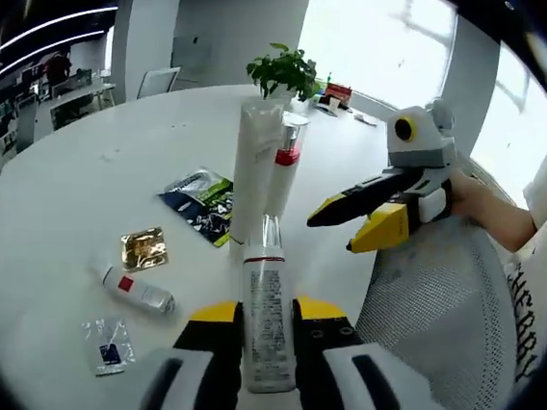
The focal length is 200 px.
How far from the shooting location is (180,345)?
6.2 centimetres

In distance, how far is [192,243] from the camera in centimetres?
25.4

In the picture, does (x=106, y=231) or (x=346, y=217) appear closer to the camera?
(x=346, y=217)

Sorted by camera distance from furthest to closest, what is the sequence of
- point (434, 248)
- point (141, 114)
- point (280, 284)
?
point (141, 114), point (434, 248), point (280, 284)

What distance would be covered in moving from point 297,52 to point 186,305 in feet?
3.907

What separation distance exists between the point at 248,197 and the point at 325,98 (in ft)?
4.392

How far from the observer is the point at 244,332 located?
0.088 m

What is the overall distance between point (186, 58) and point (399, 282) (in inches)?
146.57

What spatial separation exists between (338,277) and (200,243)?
0.635 feet

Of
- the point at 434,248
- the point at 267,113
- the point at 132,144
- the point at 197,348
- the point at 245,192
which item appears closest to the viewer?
the point at 197,348

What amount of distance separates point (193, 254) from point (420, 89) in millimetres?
2533

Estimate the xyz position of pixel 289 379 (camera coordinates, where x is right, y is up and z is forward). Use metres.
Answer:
(0.009, -0.085, 0.072)

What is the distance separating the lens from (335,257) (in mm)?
285

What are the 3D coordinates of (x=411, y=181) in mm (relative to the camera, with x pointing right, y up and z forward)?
(147, 25, 180)

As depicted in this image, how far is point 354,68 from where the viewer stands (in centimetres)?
179.1

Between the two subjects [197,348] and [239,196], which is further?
[239,196]

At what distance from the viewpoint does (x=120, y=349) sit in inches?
4.80

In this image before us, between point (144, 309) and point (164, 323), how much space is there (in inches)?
1.12

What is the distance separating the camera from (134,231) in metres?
0.240

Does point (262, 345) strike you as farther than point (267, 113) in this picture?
No

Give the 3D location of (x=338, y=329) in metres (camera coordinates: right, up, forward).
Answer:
(0.029, -0.055, 0.074)

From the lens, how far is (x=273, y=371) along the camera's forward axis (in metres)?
0.074

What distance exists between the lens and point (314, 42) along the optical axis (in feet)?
5.929
